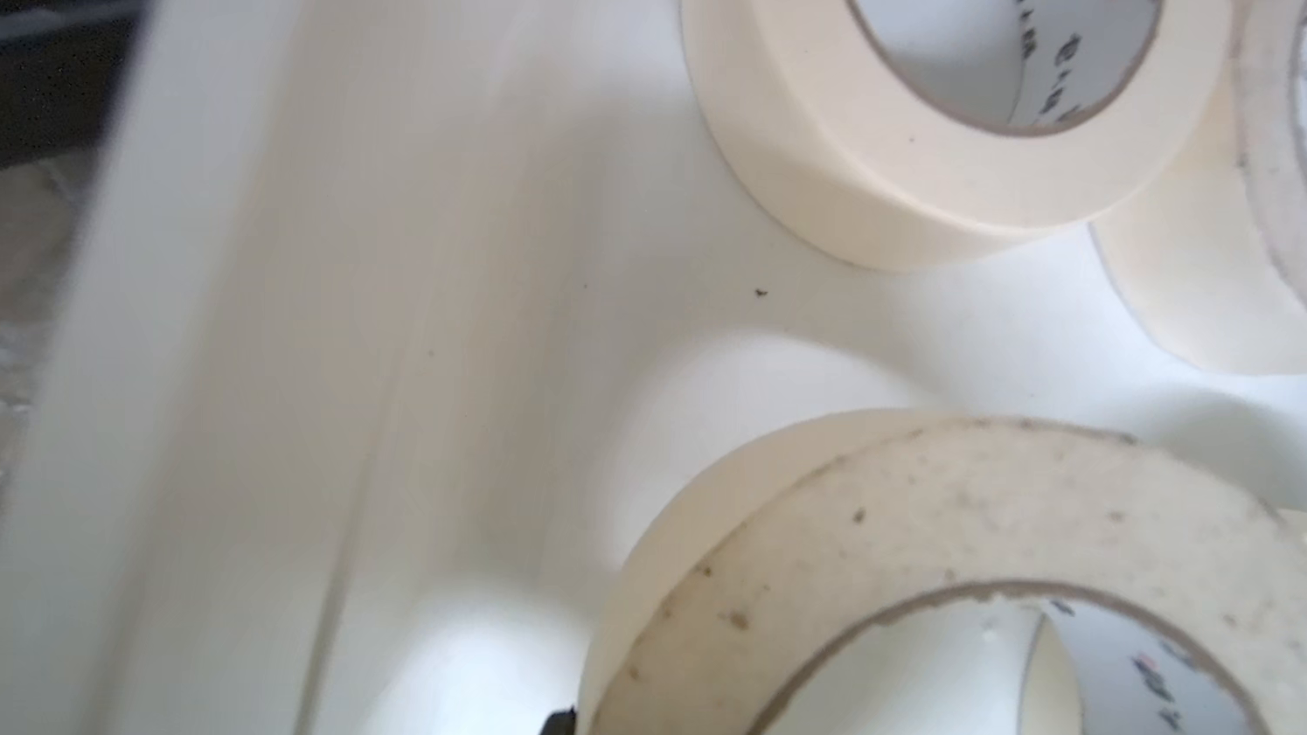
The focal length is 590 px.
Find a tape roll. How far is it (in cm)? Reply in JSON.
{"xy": [933, 116], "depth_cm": 11.4}
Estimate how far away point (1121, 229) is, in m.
0.157
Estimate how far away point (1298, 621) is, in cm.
7.2
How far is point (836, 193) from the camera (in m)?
0.122
